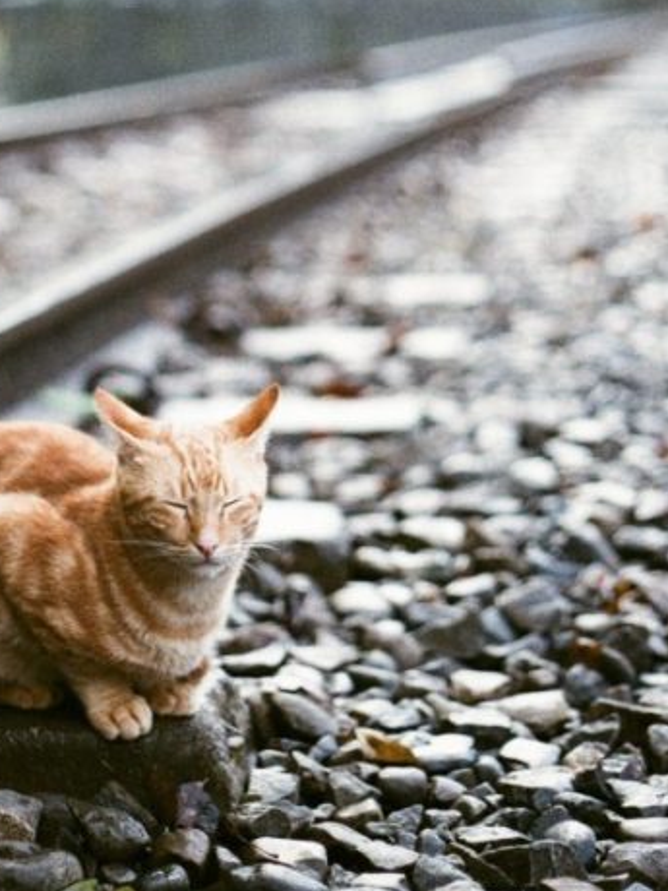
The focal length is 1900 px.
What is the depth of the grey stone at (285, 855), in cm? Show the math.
Opposite edges: (251, 842), (328, 865)
True span ~ 10.6 cm
Apparent span = sqrt((328 - 251)**2 + (865 - 842)**2) = 80 px
Depth = focal length * true span / apparent span = 1900 * 10.6 / 80 = 251.8 cm
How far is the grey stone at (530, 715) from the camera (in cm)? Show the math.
Opposite edges: (507, 717), (573, 710)
True span ~ 10.5 cm
Apparent span = sqrt((573 - 507)**2 + (717 - 710)**2) = 66 px
Depth = focal length * true span / apparent span = 1900 * 10.5 / 66 = 302.3 cm
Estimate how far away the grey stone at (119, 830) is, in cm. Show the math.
Opposite edges: (80, 833), (151, 833)
True span ~ 9.3 cm
Apparent span = 151 - 80 = 71 px
Depth = focal length * true span / apparent span = 1900 * 9.3 / 71 = 248.9 cm
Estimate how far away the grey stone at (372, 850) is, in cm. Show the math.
Opposite edges: (312, 828), (413, 865)
True span ~ 14.3 cm
Apparent span = sqrt((413 - 312)**2 + (865 - 828)**2) = 108 px
Depth = focal length * true span / apparent span = 1900 * 14.3 / 108 = 251.6 cm
